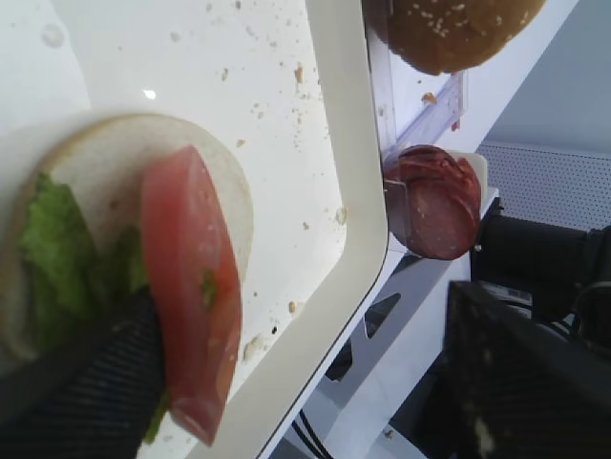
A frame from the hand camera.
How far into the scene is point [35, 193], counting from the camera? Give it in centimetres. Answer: 11.4
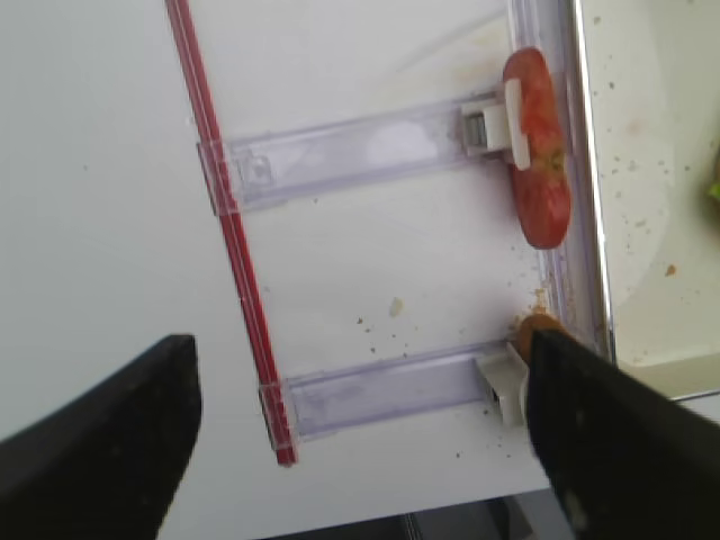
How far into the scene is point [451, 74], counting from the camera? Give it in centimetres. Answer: 27.9
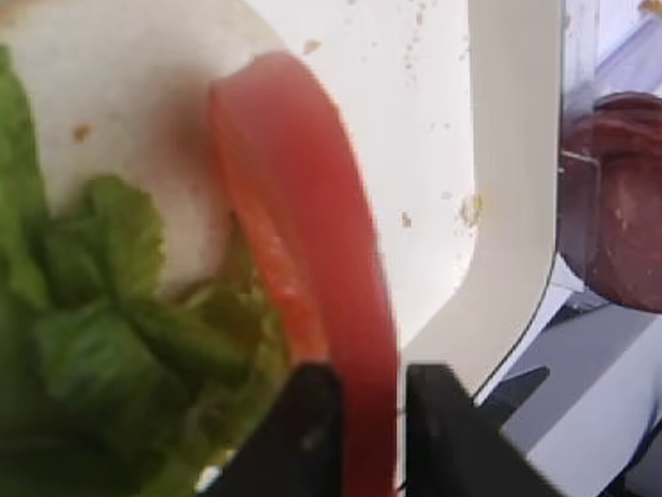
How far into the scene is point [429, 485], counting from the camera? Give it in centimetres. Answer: 9.4
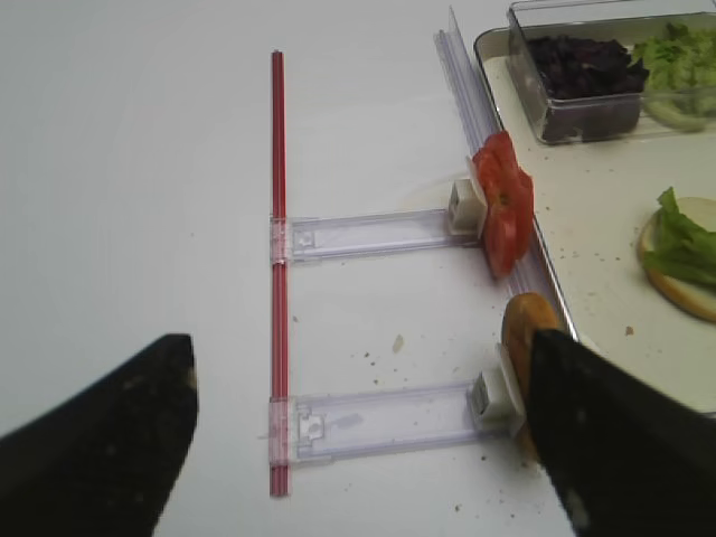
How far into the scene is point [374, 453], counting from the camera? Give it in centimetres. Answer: 32.1
